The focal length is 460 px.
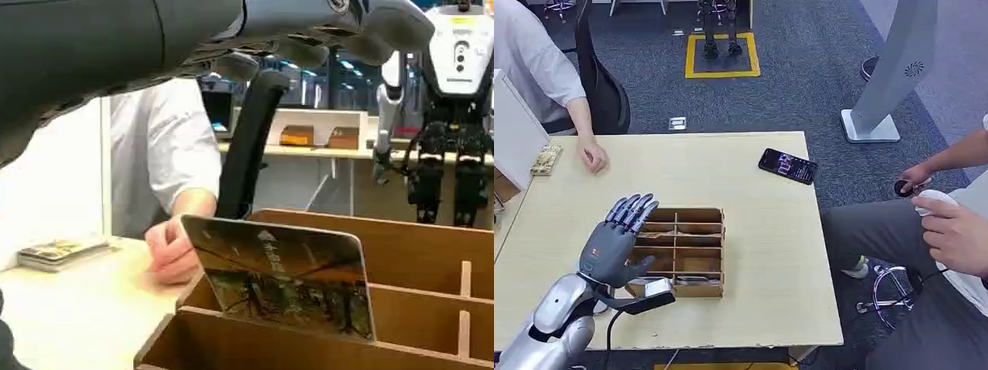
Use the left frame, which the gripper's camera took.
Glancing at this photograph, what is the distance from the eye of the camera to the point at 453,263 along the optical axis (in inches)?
7.31

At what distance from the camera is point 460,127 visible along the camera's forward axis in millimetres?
1863

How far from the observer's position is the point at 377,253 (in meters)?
0.201

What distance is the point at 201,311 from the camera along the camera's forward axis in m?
0.184

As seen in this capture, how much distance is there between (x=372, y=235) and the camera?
20.1 centimetres
